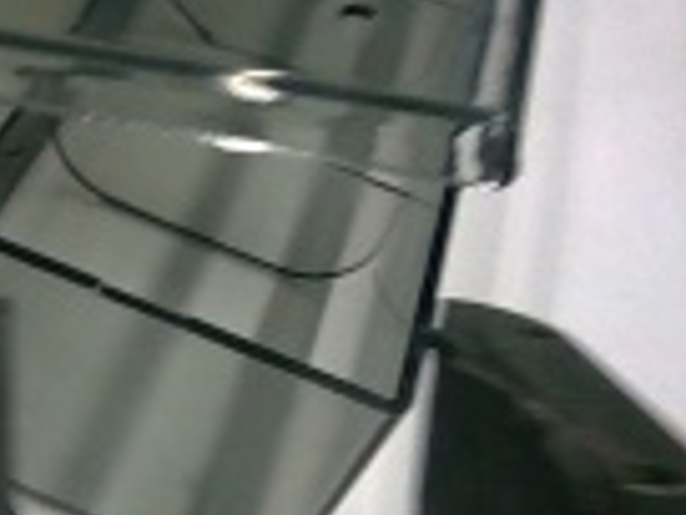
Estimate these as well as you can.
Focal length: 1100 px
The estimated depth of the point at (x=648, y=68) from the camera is 29 cm.
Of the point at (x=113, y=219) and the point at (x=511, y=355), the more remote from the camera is the point at (x=113, y=219).
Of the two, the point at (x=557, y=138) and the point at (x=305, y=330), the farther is the point at (x=557, y=138).
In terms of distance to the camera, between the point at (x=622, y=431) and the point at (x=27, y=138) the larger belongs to the point at (x=27, y=138).
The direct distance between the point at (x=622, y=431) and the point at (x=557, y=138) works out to 17 cm.
